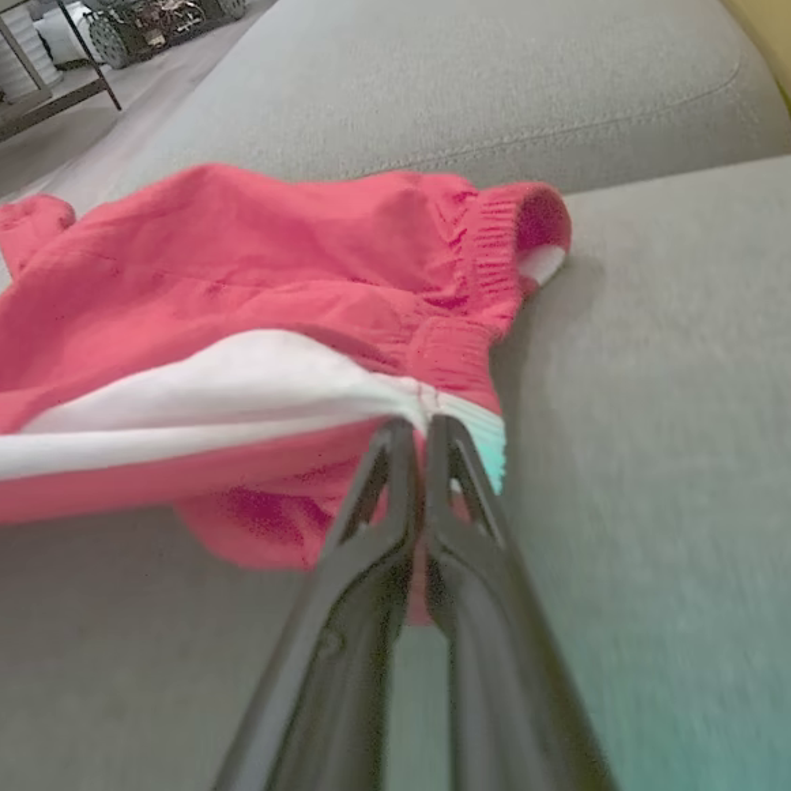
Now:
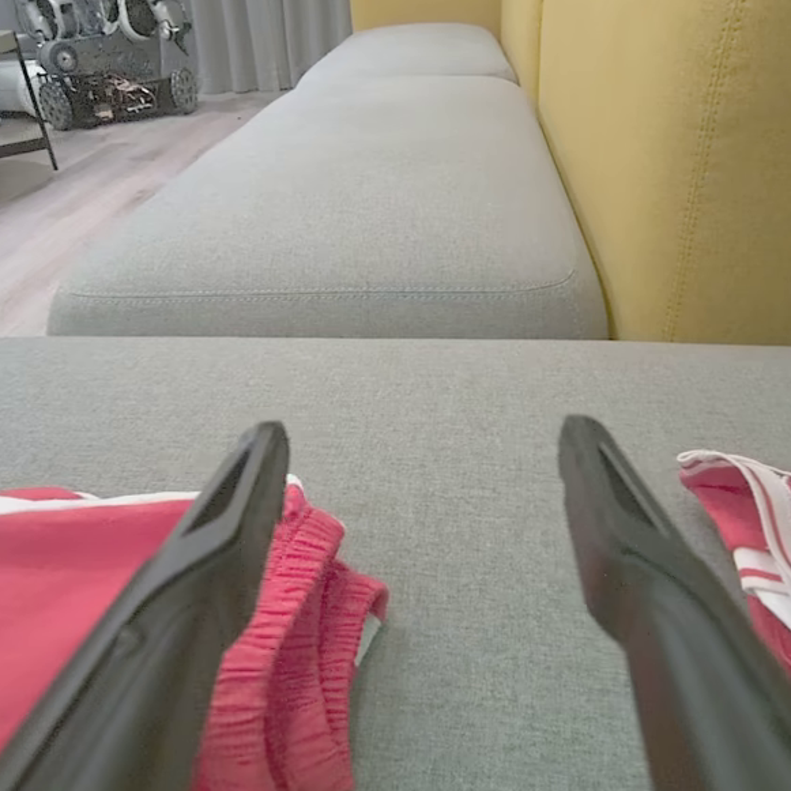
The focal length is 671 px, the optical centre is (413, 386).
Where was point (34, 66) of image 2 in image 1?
[78, 6]
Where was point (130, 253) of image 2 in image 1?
[161, 170]
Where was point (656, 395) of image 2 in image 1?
out of view
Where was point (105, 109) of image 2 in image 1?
[156, 35]
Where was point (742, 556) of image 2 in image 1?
out of view
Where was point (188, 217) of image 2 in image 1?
[221, 110]
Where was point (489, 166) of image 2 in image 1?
out of view
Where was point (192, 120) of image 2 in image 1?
[244, 25]
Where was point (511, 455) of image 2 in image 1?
[751, 373]
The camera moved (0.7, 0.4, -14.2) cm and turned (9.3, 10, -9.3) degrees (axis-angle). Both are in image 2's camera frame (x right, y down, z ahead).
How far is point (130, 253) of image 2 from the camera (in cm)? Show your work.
Same point in image 1: (161, 170)
Lens distortion: small
Corrected for the turn = (161, 170) rotated by (-9.3, -10, 9.3) degrees = (64, 225)
Parallax in x = 64 - 130 = -66 px
Pixels from centre = 64 - 413 = -349 px
Depth = (focal length · move right - pixels from centre · move ahead) / parallax = (671 · 0.7 - (-349) · (-14.2)) / (-66) = (469.7 - 4955.8) / (-66) = -4486.1 / (-66) = 68.0 cm
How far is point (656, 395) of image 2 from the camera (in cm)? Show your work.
Same point in image 1: out of view, so can't triangulate
Depth by eye ≈ 37.8 cm
